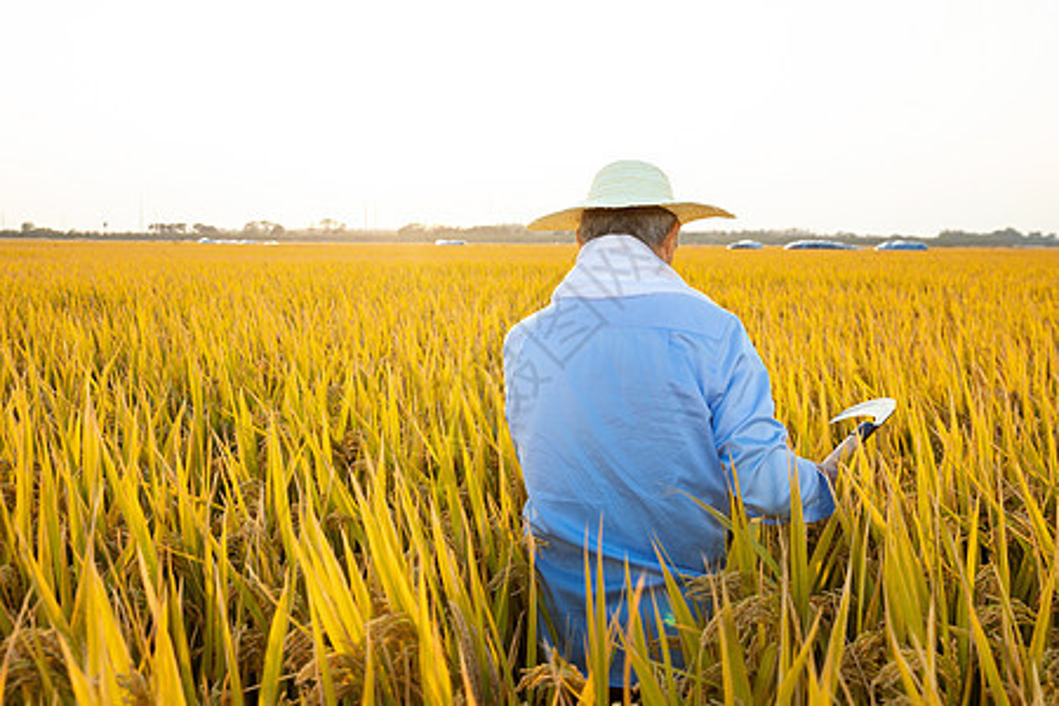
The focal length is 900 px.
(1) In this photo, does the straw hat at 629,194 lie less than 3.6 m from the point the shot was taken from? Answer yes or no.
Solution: yes
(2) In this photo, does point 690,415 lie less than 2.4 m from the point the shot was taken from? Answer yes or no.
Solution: yes
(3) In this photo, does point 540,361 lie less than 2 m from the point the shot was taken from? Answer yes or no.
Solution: yes
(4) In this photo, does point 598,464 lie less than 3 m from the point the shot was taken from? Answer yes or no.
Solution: yes
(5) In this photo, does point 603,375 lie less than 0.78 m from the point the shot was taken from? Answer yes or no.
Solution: no
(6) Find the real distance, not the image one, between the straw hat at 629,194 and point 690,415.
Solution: about 41.7 cm
